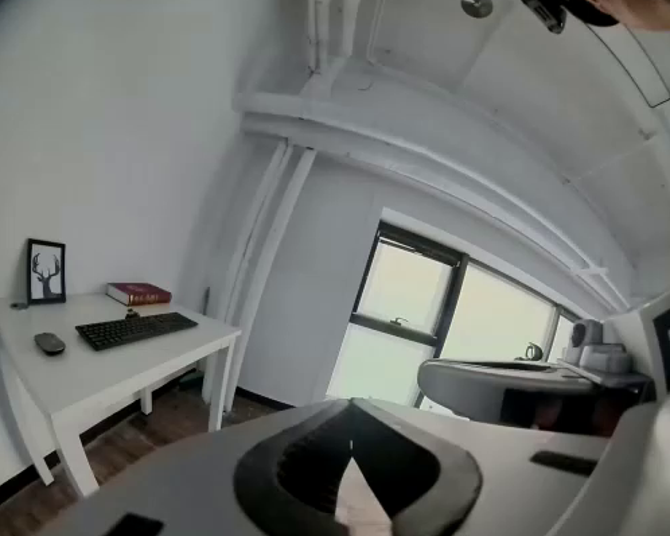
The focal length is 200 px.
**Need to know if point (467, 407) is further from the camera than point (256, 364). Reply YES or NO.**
NO

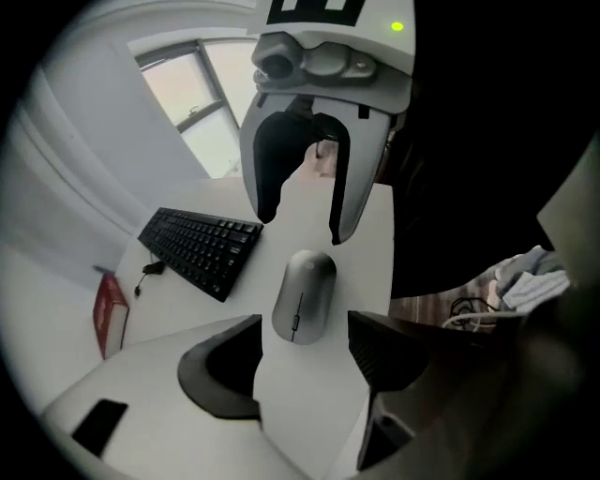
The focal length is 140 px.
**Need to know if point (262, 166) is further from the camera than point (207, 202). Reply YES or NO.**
NO

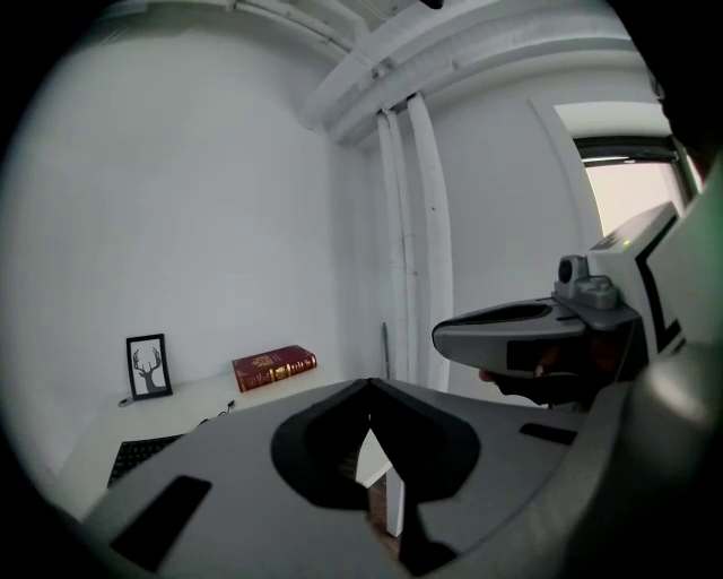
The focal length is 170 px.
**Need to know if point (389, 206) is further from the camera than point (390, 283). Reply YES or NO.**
NO

